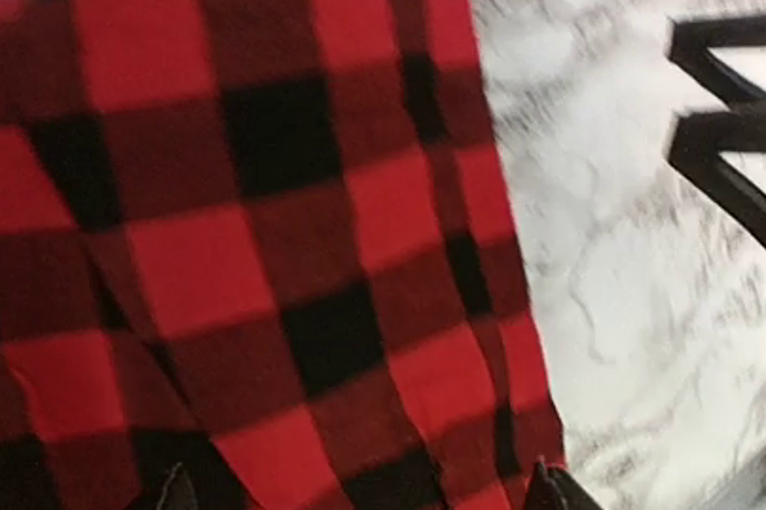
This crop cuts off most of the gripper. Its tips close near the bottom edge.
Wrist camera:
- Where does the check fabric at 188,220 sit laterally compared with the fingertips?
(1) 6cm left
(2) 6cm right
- (1) 6cm left
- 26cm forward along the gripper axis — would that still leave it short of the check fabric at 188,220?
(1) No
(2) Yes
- (1) No
